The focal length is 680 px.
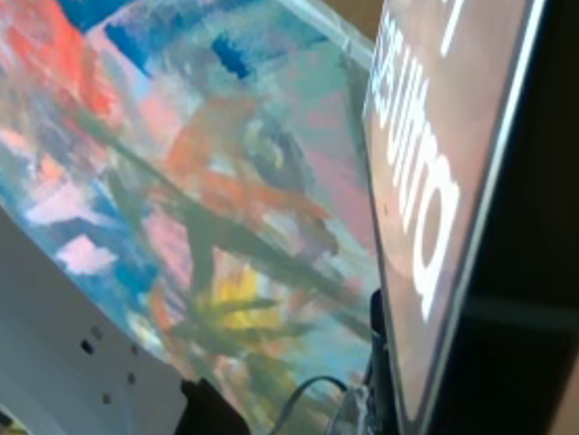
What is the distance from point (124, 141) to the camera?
44.39 inches

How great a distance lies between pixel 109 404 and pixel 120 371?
0.056 feet

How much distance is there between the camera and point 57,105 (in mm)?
1126

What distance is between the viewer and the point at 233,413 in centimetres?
42.0

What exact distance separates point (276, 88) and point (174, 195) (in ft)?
1.08

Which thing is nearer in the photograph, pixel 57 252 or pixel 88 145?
pixel 88 145

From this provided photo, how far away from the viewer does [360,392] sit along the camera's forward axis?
8.9 cm

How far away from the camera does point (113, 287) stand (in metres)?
1.45

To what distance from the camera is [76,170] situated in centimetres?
122.7

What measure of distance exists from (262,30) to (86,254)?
709 millimetres

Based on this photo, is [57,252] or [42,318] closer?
[42,318]

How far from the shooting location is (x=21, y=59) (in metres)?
1.08

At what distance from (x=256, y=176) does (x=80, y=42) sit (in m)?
0.32

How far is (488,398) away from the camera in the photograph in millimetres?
50

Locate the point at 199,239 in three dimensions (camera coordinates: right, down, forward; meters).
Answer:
(-0.152, 0.038, 1.234)

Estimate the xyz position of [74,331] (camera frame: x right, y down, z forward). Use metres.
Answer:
(-0.105, 0.057, 0.359)

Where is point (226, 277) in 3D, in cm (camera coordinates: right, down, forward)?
(-10.9, 10.9, 128.6)

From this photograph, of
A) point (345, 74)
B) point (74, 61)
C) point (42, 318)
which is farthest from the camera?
point (74, 61)

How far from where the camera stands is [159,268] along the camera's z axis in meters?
1.34

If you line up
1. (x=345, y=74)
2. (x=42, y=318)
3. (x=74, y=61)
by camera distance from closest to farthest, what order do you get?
1. (x=42, y=318)
2. (x=345, y=74)
3. (x=74, y=61)

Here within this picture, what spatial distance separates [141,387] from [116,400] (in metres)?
0.02

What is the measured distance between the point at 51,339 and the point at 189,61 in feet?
2.20

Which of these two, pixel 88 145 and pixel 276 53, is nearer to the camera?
pixel 276 53
